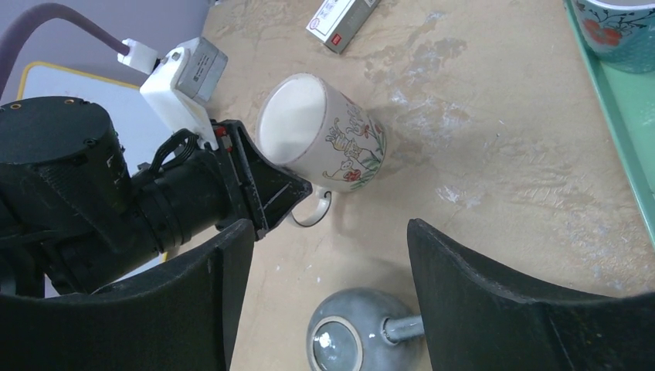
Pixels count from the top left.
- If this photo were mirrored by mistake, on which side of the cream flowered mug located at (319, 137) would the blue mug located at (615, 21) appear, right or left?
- Left
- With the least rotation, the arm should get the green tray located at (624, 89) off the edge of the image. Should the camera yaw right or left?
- Left
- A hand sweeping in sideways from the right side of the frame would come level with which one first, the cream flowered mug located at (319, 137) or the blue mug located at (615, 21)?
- The blue mug
